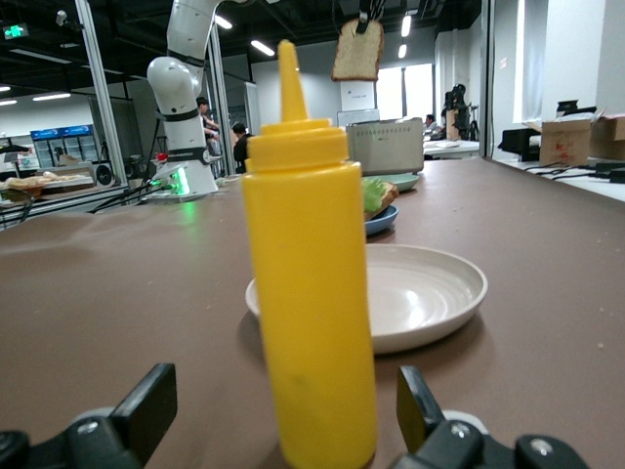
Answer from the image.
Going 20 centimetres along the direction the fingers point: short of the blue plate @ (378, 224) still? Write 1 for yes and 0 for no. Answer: 1
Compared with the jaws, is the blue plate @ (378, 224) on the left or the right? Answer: Right.
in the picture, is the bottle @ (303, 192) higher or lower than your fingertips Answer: Higher.
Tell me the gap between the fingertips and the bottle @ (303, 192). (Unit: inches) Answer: Approx. 3.2 inches.
